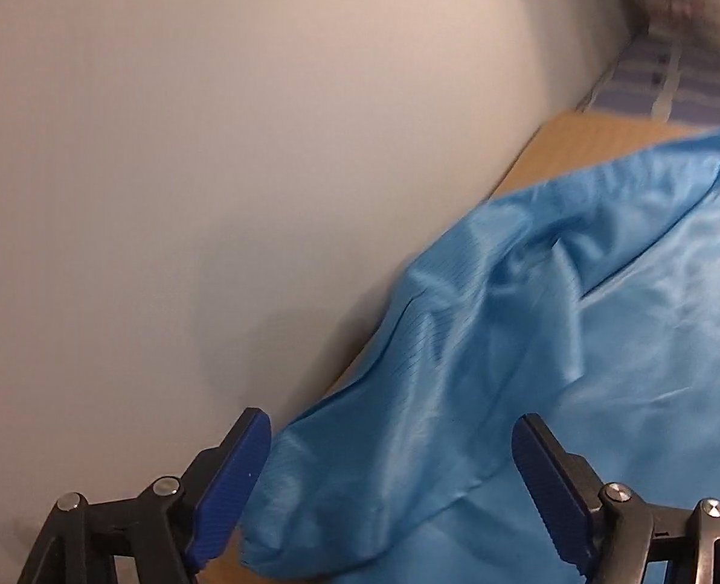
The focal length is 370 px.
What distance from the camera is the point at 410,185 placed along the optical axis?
0.404 meters

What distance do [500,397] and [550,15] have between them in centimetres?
60.1

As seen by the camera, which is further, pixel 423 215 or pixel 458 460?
pixel 423 215

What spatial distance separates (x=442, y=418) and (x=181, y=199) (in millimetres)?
271

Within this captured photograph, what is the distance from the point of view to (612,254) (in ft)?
0.884

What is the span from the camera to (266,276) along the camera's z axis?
34.6cm

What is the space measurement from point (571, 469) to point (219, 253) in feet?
1.000

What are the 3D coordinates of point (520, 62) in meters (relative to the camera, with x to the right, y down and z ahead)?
(0.226, -0.337, 0.427)

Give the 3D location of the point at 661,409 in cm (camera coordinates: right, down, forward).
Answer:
(21.0, 8.2, 18.7)

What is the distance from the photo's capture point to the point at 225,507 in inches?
3.08

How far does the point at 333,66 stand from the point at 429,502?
370 millimetres

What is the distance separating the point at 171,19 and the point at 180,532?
1.022 feet

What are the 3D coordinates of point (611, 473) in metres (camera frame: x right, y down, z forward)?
(0.165, 0.121, 0.183)

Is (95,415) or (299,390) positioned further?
(299,390)

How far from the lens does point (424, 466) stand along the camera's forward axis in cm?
24.7

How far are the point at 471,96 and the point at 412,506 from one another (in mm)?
445

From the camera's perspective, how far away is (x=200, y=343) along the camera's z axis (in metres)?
0.325

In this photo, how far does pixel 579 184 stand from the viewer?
305mm

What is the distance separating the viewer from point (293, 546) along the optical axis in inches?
8.69

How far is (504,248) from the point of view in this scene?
0.319 m

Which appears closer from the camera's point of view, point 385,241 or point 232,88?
point 232,88
